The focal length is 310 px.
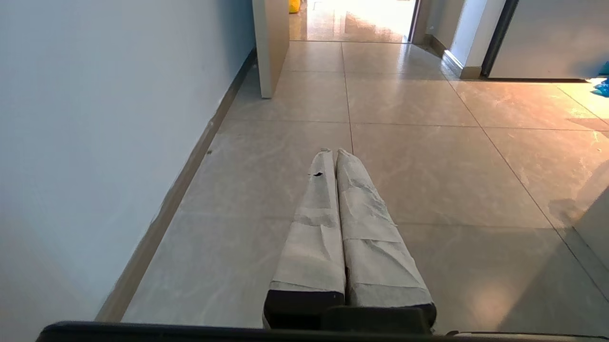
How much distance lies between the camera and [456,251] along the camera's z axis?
3.041 ft

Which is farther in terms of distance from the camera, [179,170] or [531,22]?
[531,22]

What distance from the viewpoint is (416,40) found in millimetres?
2424

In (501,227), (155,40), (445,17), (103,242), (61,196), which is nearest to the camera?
(61,196)

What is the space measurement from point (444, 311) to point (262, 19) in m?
1.363

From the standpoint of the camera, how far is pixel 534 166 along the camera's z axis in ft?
4.069

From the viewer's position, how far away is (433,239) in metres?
0.961

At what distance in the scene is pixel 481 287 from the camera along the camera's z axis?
0.835 m

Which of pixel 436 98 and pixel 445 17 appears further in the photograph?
pixel 445 17

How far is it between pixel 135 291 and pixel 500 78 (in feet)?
7.101

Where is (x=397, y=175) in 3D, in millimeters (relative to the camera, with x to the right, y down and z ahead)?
(359, -1, 1195)

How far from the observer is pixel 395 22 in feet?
9.624

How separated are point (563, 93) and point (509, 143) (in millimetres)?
779

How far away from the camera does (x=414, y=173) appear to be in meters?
1.205

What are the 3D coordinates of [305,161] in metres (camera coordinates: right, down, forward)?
(0.000, -0.061, 1.257)

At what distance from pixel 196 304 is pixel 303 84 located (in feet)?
4.584

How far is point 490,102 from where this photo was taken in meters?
1.670

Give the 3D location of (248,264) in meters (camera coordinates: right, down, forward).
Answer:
(-0.163, 0.253, 0.887)

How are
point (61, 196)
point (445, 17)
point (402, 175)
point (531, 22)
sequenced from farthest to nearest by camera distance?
point (445, 17), point (531, 22), point (402, 175), point (61, 196)

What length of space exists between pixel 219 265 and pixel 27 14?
67.5 cm

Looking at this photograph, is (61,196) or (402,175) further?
(402,175)

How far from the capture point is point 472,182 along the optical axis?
1167 mm

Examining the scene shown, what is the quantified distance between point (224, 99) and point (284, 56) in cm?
81.7
